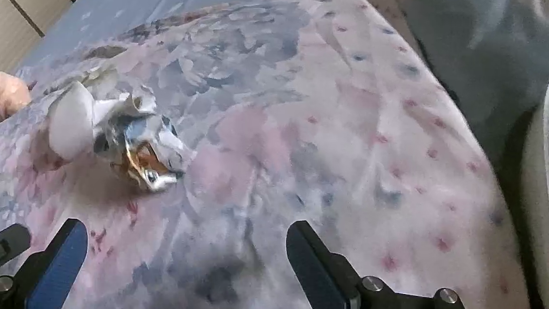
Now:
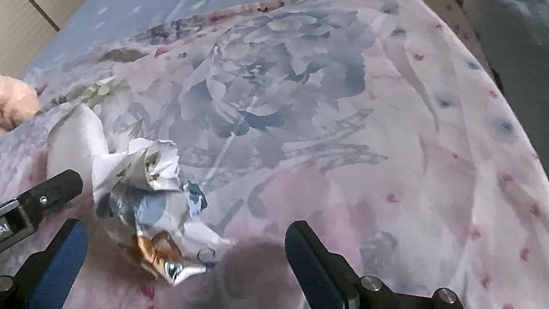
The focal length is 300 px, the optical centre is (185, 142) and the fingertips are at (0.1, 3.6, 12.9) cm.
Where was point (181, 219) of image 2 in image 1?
[156, 131]
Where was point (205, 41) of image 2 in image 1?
[179, 31]
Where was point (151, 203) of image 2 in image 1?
[135, 125]
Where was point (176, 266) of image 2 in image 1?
[153, 174]
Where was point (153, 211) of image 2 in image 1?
[137, 129]
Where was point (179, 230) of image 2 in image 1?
[155, 138]
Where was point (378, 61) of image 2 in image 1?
[310, 35]
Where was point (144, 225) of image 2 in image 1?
[131, 140]
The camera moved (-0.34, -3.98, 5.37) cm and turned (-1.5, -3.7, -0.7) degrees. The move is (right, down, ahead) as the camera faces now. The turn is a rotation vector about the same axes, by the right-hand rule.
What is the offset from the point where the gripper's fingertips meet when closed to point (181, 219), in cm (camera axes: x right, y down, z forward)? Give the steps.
Same point in image 1: (156, 131)
Lens distortion: small
Corrected for the turn = (156, 131) rotated by (1.5, 3.7, 0.7) degrees = (176, 123)
Shift in y = 123 - 219 = -96 px
Pixels from centre = 123 - 142 = -19 px
Depth = (focal length * move down - pixels from centre * move ahead) / shift = (300 * (-3.98) - (-19) * 5.37) / (-96) = (-1194 - (-102.03)) / (-96) = -1091.97 / (-96) = 11.4 cm
Right of the camera = (x - centre x) * depth / focal length = (181 - 185) * 11.4 / 300 = -0.2 cm
Down from the camera = (y - centre y) * depth / focal length = (219 - 142) * 11.4 / 300 = 2.9 cm
Offset = (right, down, depth) - fingertips = (-0.2, 2.9, 11.4) - (0.1, 3.6, 12.9) = (-0.3, -0.7, -1.5) cm
Between the fingers? maybe
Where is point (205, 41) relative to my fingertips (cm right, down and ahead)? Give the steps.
Same point in image 1: (179, 31)
Lens distortion: too large to triangulate
Depth by eye ≈ 26.1 cm
Right of the camera ≈ 1.9 cm
Down from the camera ≈ -9.1 cm
Offset = (right, down, depth) - fingertips = (1.9, -9.1, 26.1) - (0.1, 3.6, 12.9) = (1.8, -12.7, 13.2) cm
Between the fingers? no
